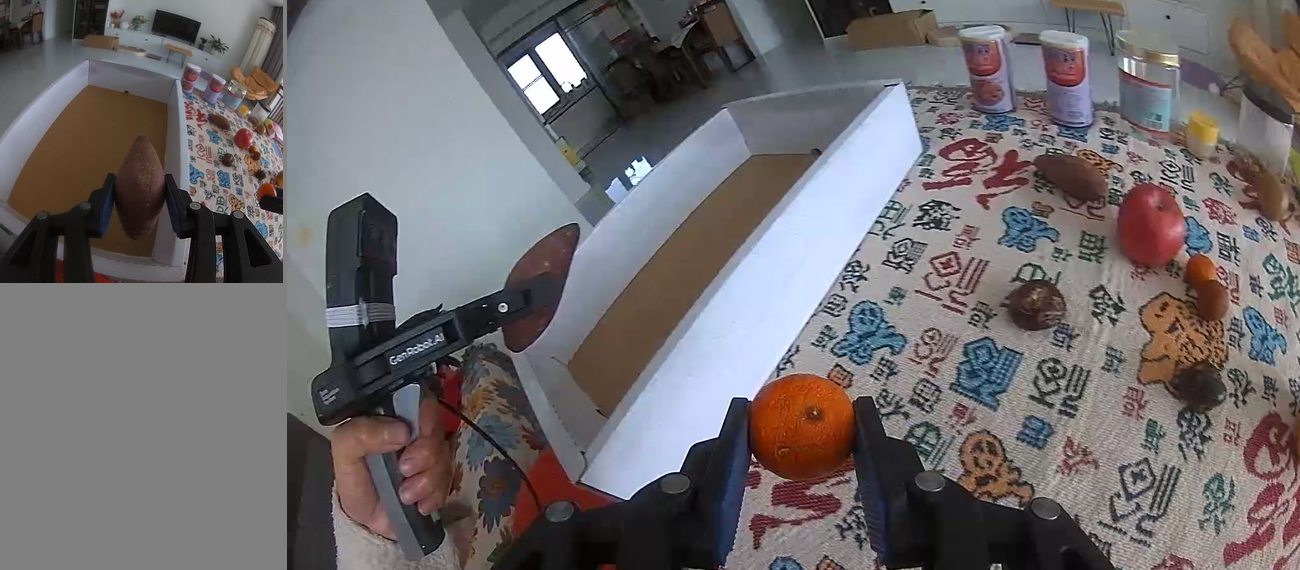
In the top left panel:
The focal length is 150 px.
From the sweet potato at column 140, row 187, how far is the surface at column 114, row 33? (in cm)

about 313.7 centimeters

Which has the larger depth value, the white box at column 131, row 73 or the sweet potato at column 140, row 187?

the white box

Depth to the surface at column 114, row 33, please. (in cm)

about 230.5 centimeters

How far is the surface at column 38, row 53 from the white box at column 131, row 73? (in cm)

about 306.0 centimeters

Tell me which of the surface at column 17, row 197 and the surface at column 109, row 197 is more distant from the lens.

the surface at column 17, row 197

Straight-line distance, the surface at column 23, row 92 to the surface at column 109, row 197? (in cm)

about 192.7 centimeters

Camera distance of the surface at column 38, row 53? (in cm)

about 206.1 centimeters

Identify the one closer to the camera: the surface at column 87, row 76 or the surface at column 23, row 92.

the surface at column 87, row 76

